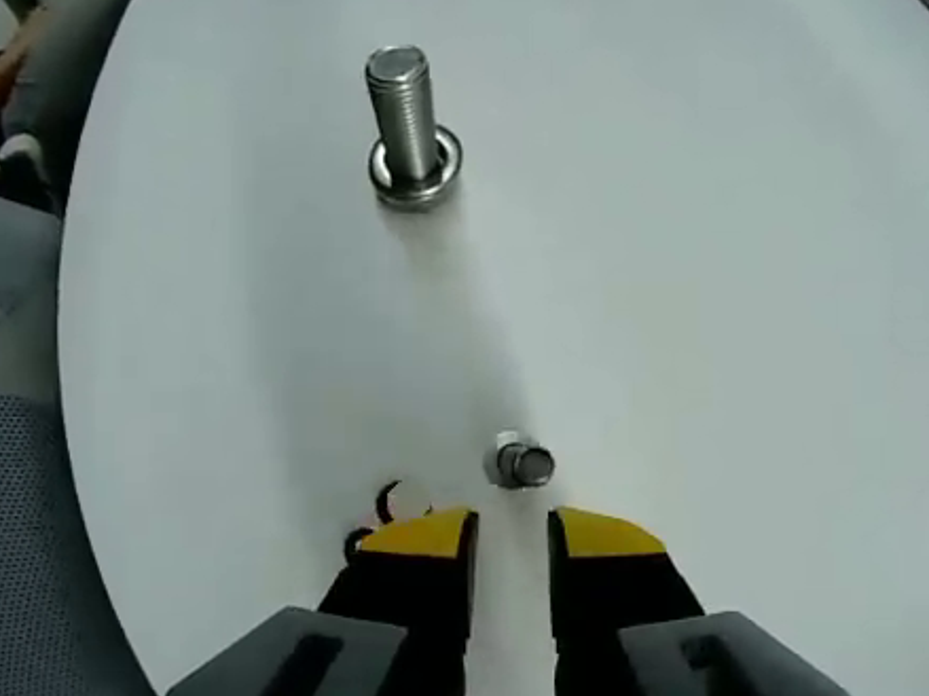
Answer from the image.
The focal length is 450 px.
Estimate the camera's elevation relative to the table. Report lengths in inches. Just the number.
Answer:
6.0
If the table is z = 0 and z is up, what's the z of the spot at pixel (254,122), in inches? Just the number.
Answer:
0.0
